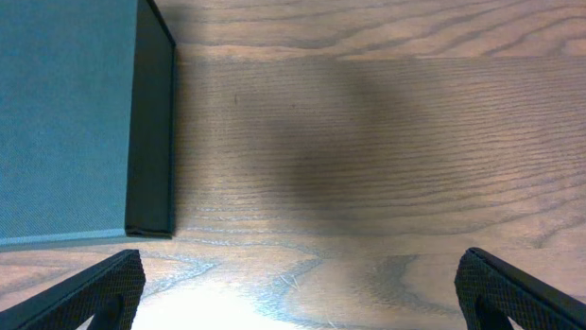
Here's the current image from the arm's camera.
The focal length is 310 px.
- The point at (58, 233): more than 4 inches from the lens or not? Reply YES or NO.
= YES.
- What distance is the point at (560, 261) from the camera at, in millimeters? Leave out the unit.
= 251
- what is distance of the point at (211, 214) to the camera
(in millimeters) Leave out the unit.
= 250
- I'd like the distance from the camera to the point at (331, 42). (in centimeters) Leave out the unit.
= 29.7
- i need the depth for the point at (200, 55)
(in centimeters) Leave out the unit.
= 28.8
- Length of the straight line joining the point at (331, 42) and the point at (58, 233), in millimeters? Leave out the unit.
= 264
